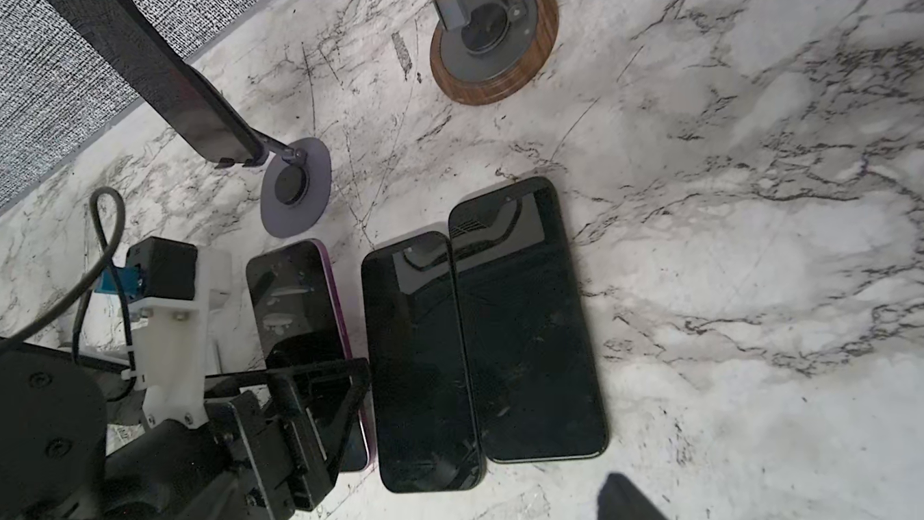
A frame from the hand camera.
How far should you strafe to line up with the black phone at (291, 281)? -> Approximately 0.092 meters to the left.
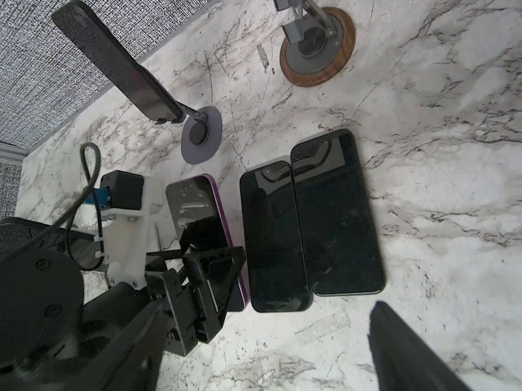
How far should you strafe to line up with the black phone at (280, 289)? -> Approximately 0.018 meters to the right.
